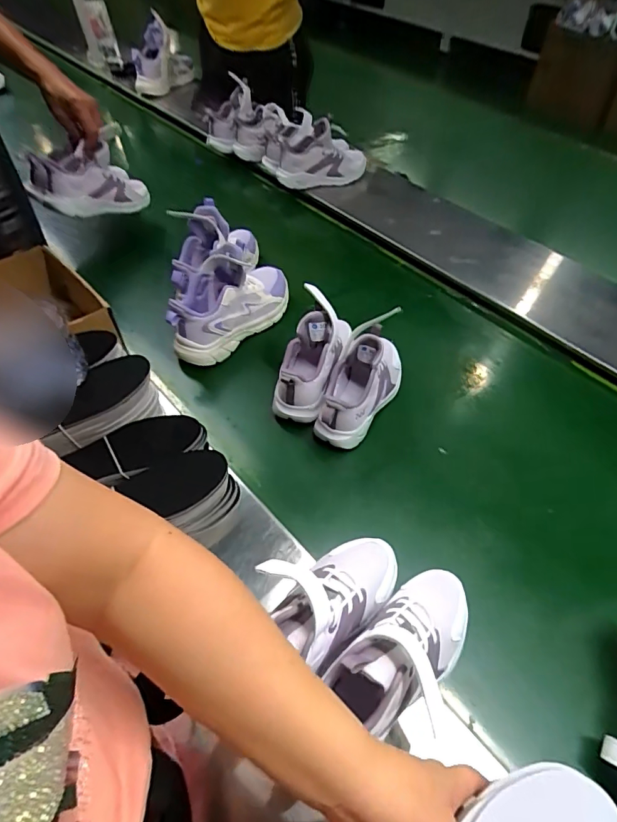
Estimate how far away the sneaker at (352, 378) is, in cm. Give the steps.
Edge pixels: (400, 308), (331, 446)
Real size across the line of sight ≈ 21.9 cm
Size in the image = sqrt((400 - 331)^2 + (446 - 308)^2) = 154 px
Focal length ≈ 450 px
Distance = focal length * real size / size in the image = 450 * 21.9 / 154 = 64.0 cm
